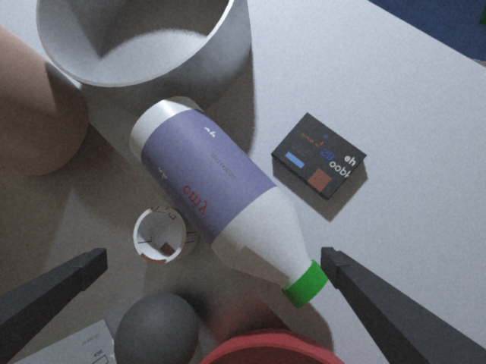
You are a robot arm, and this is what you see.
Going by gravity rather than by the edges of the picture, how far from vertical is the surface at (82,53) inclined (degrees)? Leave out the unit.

3

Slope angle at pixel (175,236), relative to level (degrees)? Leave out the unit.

0

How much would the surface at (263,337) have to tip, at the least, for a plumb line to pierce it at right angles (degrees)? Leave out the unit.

87

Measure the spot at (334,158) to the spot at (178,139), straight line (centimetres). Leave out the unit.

11.6

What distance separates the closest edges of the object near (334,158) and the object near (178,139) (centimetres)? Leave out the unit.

2.0

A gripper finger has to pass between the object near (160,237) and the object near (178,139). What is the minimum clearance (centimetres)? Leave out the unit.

0.4

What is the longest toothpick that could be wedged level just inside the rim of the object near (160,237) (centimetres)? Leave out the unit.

3.7

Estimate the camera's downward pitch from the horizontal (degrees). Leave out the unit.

76

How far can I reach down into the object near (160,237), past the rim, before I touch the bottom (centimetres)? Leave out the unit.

2.6

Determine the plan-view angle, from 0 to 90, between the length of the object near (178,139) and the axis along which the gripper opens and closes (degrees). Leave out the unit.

48

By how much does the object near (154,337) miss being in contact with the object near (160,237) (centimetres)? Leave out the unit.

2.1

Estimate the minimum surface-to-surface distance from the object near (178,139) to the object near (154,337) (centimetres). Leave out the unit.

4.4

